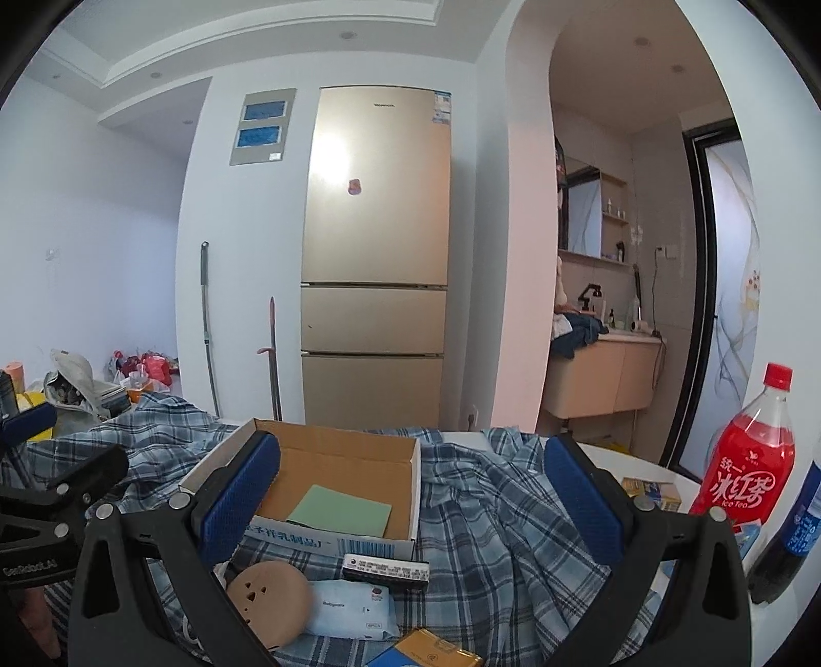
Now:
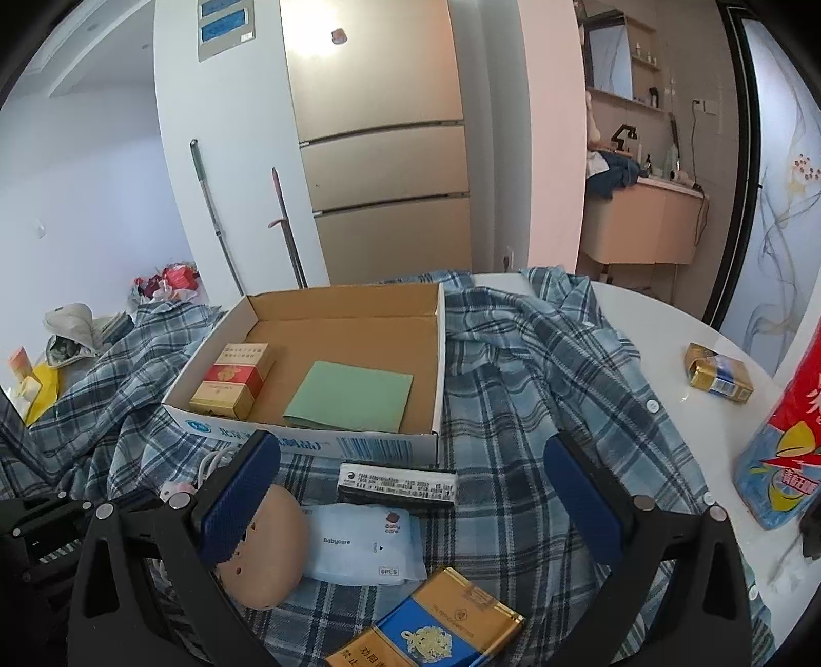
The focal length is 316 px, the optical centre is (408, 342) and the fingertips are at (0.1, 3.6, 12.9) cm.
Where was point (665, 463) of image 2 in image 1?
[589, 559]
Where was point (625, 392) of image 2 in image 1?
[556, 515]
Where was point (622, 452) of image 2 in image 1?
[554, 556]
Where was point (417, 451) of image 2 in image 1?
[398, 552]
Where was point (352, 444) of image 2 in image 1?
[349, 544]
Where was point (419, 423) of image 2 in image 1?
[398, 534]
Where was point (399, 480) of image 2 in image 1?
[389, 566]
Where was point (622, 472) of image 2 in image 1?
[554, 570]
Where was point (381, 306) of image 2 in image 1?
[367, 450]
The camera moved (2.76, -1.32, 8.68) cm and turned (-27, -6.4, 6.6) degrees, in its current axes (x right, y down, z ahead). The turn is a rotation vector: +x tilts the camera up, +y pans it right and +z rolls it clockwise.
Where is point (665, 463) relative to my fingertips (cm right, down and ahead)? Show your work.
In image 1: (589, 559)
Lens distortion: too large to triangulate
Depth ≈ 14.0 cm
Right of the camera ≈ 16.3 cm
Down from the camera ≈ 7.7 cm
From the fingertips = (right, down, depth) − fingertips = (16.3, 7.7, 14.0) − (0.1, 3.6, 12.9) = (16.2, 4.1, 1.1) cm
Between the fingers? no
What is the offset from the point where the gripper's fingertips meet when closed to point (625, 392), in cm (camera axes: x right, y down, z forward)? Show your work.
In image 1: (556, 515)
Lens distortion: too large to triangulate
Depth ≈ 18.2 cm
Right of the camera ≈ 15.2 cm
Down from the camera ≈ 3.5 cm
From the fingertips = (right, down, depth) − fingertips = (15.2, 3.5, 18.2) − (0.1, 3.6, 12.9) = (15.1, -0.1, 5.3) cm
Between the fingers? no
